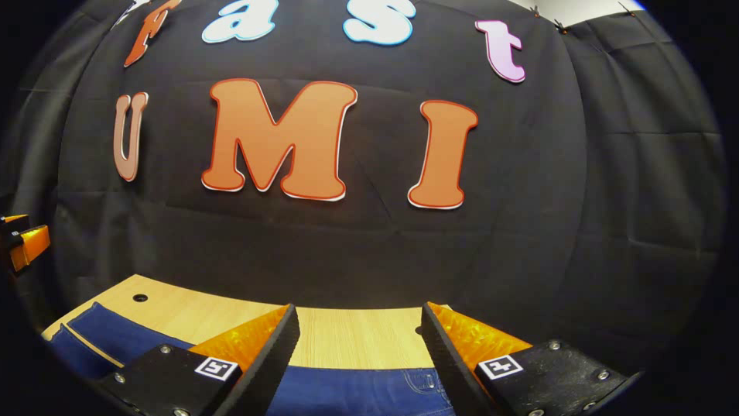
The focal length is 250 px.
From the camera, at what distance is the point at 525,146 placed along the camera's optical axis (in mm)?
684

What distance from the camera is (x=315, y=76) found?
56.0 centimetres

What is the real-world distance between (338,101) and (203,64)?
0.440m

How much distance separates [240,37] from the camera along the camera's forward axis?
493mm

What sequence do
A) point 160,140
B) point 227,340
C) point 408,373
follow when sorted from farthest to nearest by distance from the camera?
1. point 160,140
2. point 408,373
3. point 227,340

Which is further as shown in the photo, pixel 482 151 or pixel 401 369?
pixel 482 151

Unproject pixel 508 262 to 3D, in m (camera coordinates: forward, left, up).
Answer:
(0.765, -0.487, -0.219)

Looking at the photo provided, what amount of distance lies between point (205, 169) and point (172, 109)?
0.240 m

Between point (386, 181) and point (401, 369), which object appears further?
point (386, 181)

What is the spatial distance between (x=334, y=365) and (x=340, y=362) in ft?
0.058

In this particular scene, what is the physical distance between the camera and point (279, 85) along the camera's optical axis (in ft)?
1.810

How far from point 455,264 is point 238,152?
0.740 metres

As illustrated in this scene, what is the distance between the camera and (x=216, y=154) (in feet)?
1.840

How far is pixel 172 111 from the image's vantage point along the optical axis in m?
0.496

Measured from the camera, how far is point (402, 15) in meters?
0.551

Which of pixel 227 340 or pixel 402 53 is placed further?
pixel 402 53

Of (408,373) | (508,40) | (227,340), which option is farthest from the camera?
(508,40)

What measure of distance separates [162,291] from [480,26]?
153.6 cm

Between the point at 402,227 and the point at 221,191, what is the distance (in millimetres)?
508

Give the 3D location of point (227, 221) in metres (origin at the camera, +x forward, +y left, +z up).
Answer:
(0.613, 0.393, -0.048)

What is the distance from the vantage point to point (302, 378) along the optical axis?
1.256ft

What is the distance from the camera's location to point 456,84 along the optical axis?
613mm

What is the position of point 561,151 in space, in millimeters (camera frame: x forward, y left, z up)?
(710, -725, 228)
